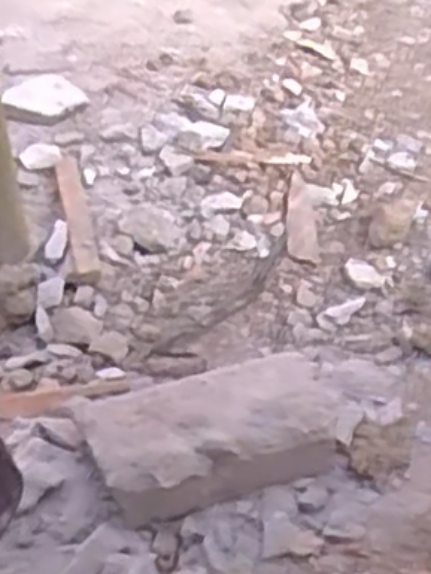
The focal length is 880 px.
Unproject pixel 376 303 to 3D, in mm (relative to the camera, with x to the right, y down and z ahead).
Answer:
(169, 17, 917)

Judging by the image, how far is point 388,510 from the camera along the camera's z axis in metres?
0.75

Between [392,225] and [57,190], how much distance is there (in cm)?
38.1

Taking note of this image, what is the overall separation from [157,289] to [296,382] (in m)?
0.22

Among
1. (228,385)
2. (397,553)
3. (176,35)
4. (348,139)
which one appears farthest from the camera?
(176,35)

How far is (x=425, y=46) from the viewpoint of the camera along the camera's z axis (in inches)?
47.68

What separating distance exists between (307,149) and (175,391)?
40.7 cm

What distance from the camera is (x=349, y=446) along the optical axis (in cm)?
78.7

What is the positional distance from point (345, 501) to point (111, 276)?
0.35m

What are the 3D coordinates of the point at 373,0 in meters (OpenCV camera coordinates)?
(0.236, -0.429, 1.293)

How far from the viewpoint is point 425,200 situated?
0.99 metres

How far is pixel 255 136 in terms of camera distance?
3.565ft

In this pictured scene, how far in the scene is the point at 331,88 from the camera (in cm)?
115.7

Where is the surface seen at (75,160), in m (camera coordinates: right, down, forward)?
(-0.165, -0.152, 1.072)

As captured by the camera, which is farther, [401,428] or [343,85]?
[343,85]

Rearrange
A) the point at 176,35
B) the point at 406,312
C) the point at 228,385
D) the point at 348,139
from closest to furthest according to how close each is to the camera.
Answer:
the point at 228,385, the point at 406,312, the point at 348,139, the point at 176,35

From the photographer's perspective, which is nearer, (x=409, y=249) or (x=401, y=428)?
(x=401, y=428)

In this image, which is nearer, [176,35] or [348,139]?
[348,139]

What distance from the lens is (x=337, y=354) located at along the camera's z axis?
34.81 inches

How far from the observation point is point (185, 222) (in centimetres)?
100.3

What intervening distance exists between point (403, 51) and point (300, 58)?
0.15 metres

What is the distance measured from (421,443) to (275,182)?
0.38m

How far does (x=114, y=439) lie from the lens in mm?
768
